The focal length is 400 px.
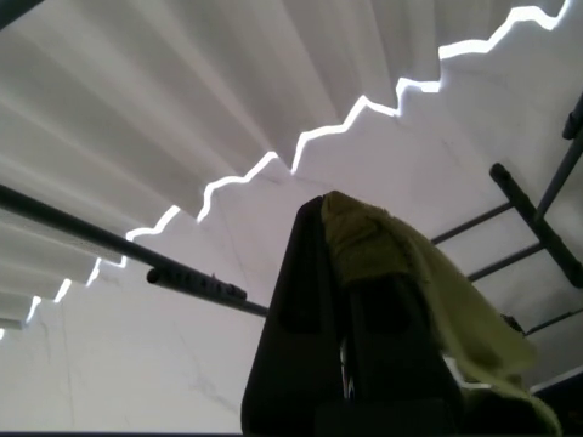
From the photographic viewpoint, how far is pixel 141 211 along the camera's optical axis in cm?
146.4

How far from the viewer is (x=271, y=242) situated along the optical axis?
1.377 meters

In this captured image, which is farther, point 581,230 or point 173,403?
point 173,403

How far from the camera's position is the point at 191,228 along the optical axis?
1520 millimetres

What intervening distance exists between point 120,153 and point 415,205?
926 millimetres

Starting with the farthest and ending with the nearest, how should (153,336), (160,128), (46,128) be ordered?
(153,336) > (160,128) > (46,128)

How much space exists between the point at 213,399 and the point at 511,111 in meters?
1.338

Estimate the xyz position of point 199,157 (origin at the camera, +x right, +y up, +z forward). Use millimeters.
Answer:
(-312, 211, 1343)

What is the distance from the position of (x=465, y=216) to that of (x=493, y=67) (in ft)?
1.800

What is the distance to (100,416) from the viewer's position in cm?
138.0

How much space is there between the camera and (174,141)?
4.078 feet

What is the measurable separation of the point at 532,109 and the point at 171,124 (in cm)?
112.1

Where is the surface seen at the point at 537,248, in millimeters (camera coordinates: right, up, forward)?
(686, -83, 1068)

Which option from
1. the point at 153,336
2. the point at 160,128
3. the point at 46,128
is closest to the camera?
the point at 46,128

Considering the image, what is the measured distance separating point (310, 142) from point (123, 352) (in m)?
1.044

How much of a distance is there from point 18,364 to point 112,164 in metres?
1.051

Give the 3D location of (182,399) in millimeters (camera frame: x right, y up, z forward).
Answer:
(-359, -605, 1291)

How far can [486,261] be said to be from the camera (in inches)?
43.64

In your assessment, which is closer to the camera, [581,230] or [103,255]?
[581,230]

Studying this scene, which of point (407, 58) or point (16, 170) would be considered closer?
point (16, 170)

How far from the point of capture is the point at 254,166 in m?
1.480

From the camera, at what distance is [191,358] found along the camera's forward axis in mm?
1332

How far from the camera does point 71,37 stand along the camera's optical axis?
2.827ft
